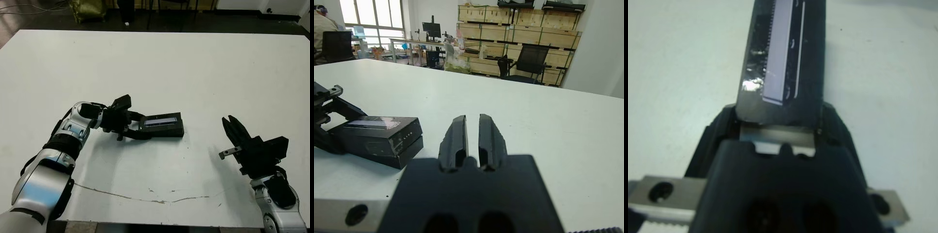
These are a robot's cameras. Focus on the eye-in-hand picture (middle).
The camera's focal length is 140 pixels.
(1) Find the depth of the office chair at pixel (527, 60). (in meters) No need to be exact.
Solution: 2.35 meters
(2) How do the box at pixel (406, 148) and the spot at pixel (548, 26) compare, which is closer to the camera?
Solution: the box at pixel (406, 148)
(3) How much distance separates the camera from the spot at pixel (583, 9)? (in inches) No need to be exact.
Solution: 89 inches
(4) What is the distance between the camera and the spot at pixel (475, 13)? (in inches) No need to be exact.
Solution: 108 inches
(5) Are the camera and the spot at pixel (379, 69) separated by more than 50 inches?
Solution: nope
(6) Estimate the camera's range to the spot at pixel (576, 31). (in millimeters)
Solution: 2313 millimeters
